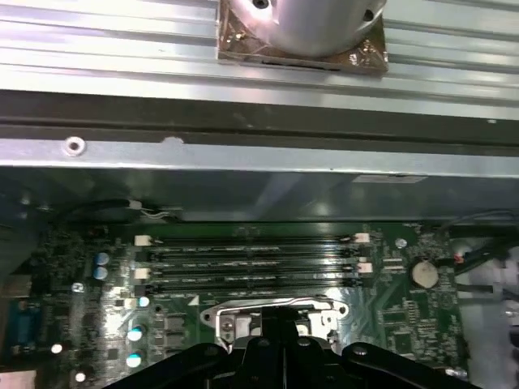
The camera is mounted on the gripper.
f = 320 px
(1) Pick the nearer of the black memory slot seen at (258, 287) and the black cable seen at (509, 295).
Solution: black memory slot
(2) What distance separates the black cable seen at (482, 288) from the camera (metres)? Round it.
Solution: 0.27
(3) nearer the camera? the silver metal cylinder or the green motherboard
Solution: green motherboard
